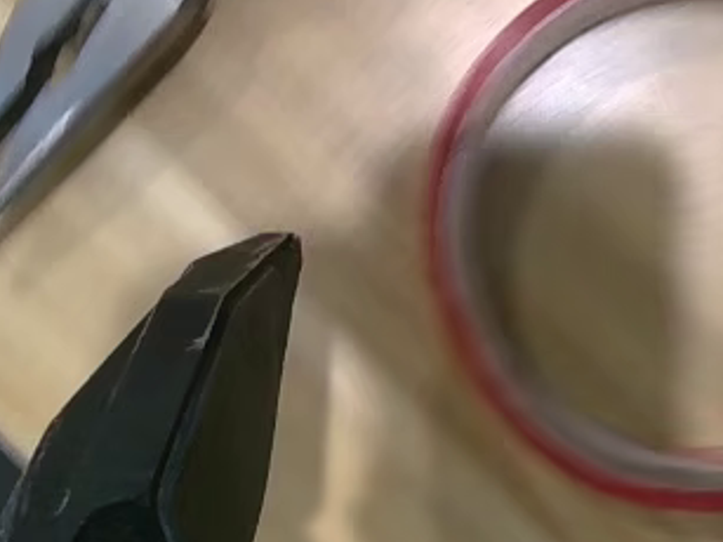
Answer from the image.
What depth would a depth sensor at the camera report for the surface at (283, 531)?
About 6.2 inches
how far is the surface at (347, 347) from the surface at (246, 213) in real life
About 1.1 inches
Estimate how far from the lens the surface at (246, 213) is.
About 6.1 inches
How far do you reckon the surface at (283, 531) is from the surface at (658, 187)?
About 3.3 inches
